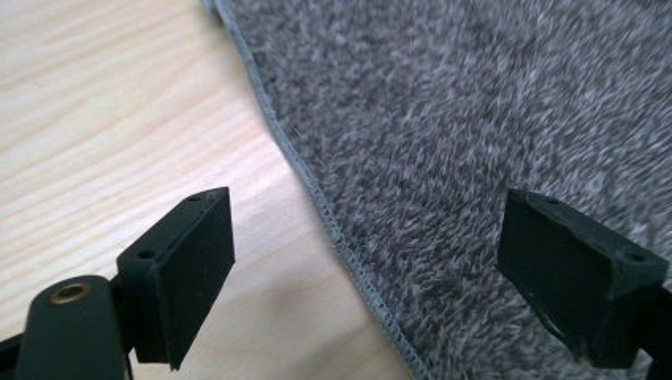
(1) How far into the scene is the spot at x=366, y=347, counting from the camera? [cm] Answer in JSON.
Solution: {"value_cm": 11.5}
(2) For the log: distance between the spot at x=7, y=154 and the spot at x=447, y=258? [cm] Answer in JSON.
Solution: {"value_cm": 18.9}
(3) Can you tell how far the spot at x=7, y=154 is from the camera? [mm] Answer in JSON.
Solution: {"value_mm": 151}
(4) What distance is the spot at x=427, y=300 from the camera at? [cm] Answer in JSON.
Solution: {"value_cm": 11.8}
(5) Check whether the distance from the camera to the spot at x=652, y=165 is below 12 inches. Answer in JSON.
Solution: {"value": true}
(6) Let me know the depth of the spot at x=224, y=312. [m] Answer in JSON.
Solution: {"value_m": 0.121}
